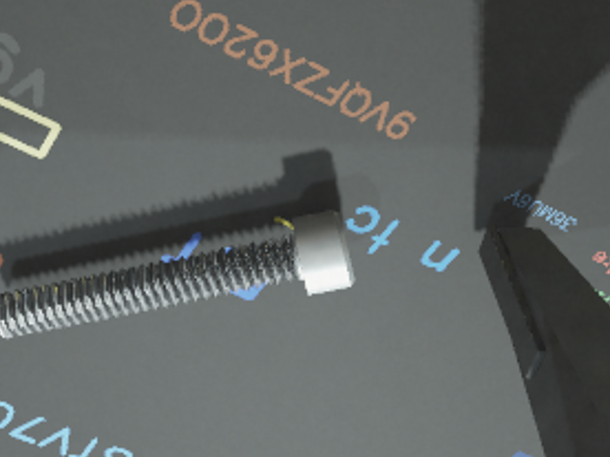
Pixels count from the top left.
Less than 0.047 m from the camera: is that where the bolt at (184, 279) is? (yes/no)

no

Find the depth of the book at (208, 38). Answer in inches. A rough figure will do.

4 in

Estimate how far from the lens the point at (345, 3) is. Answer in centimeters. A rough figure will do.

10 cm

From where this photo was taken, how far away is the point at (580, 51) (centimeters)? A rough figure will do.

10 cm

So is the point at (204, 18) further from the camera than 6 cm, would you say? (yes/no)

yes

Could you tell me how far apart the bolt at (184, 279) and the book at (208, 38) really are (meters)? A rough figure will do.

0.03 m

